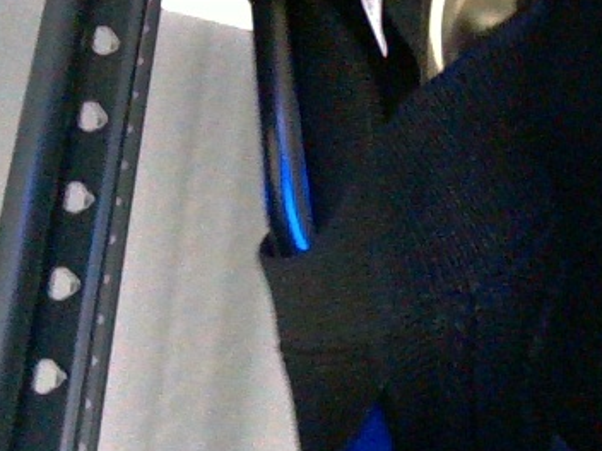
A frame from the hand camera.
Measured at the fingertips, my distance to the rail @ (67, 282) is thirty-six centimetres.
